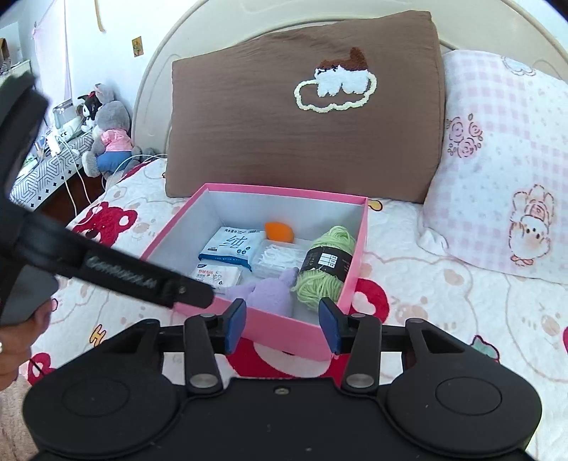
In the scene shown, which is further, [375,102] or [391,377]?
[375,102]

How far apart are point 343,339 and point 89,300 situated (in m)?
0.540

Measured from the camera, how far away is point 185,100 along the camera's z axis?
0.546 metres

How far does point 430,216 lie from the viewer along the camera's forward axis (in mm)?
396

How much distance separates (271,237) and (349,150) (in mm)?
208

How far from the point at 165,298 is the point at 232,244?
0.335 meters

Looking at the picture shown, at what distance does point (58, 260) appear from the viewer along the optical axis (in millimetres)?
77

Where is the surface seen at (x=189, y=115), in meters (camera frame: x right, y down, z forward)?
(-0.215, -0.305, 0.543)

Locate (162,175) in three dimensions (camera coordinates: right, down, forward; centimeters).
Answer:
(-35.8, -21.0, 72.2)

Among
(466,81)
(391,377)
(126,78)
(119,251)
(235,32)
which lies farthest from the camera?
(126,78)

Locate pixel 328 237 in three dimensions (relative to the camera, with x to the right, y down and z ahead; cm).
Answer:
(6.5, -1.1, 35.6)

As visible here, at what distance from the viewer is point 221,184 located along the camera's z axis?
1.454 ft

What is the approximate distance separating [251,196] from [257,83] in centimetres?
24.2

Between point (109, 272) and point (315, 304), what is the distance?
0.848 ft

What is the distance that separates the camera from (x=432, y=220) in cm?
39.1

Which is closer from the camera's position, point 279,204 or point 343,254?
point 343,254

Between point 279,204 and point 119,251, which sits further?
point 279,204

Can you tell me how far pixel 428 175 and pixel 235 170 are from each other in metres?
0.383

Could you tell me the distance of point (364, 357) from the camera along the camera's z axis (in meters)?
0.067

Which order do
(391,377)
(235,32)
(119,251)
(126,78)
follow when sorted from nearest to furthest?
(119,251)
(391,377)
(235,32)
(126,78)

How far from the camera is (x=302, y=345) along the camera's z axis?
28.5cm

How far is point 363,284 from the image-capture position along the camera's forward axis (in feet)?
1.258

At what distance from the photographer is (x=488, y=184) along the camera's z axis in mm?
316
